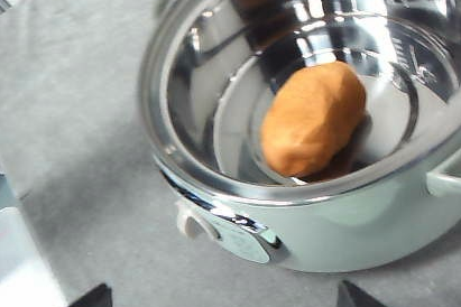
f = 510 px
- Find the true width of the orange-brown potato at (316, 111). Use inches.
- approximately 2.3 in
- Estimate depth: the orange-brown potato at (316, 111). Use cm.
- approximately 33.8 cm
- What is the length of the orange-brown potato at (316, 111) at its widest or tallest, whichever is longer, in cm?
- approximately 8.7 cm
